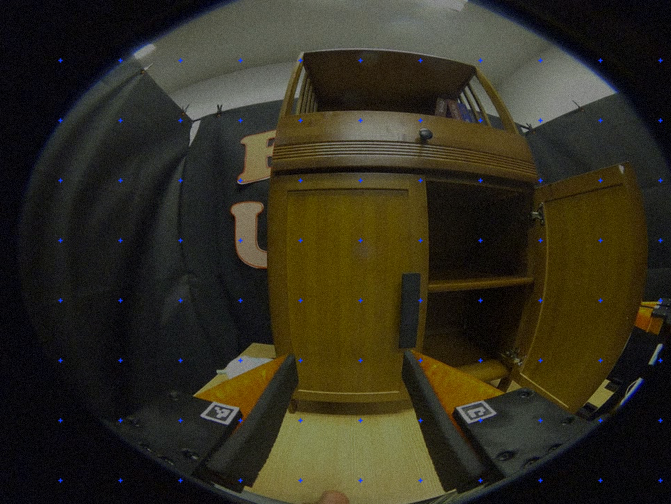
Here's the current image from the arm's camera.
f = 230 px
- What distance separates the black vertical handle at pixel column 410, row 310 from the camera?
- 31.3 cm
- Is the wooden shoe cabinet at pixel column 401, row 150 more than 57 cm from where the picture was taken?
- No
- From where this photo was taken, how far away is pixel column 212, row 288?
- 92.3 cm
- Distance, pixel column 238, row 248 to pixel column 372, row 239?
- 74.8 cm
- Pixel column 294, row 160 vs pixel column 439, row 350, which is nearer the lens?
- Pixel column 294, row 160
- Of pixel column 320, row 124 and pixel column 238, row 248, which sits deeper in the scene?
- Pixel column 238, row 248
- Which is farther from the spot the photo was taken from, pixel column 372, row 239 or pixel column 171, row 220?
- Pixel column 171, row 220
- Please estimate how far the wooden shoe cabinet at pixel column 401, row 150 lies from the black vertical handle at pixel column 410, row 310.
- 29.2 cm
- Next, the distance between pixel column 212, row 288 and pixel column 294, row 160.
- 86.1 cm
